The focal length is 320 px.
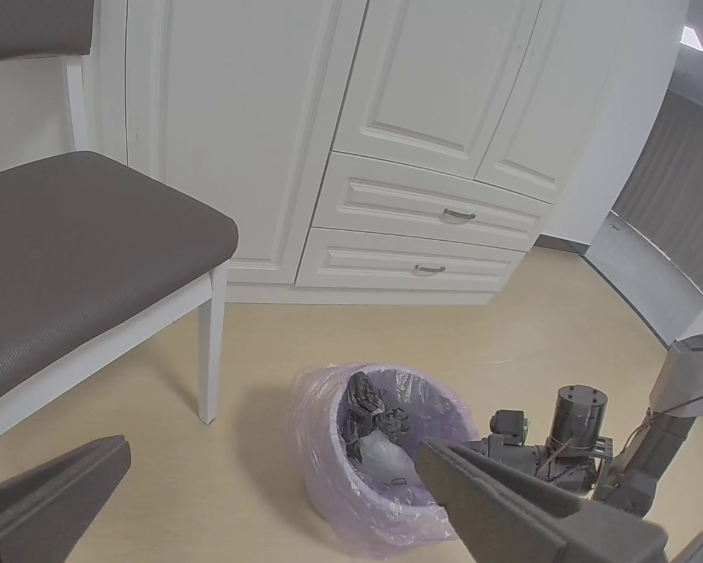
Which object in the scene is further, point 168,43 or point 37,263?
point 168,43

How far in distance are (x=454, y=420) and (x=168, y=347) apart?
607 millimetres

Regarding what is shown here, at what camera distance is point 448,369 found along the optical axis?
2.966 ft

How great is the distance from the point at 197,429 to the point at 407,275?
695 millimetres

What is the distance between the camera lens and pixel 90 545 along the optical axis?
11.70 inches

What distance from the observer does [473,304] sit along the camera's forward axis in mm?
1202

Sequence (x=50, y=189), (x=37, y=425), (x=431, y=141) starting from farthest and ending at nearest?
1. (x=431, y=141)
2. (x=37, y=425)
3. (x=50, y=189)

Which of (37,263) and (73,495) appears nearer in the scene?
(73,495)

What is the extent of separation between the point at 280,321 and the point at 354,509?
559 mm

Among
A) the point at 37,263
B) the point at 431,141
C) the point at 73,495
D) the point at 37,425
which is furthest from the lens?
the point at 431,141

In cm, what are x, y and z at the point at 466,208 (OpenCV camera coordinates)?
(31.4, -19.4, 85.9)

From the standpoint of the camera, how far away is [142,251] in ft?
0.801

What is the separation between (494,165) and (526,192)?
0.179 meters

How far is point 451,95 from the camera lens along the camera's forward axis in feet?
2.093

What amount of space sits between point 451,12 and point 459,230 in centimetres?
54.6

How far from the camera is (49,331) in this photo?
0.504 feet

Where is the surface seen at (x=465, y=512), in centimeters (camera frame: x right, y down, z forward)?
(3.0, 5.4, 6.7)

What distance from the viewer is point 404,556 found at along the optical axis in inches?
19.00

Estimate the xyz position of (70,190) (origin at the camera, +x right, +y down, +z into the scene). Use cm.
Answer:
(-32.8, -11.4, 27.9)

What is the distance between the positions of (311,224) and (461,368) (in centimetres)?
59.6

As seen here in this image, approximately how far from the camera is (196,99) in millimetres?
471

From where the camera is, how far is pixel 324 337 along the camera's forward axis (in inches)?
33.31

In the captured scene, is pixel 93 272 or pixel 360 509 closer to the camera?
pixel 93 272
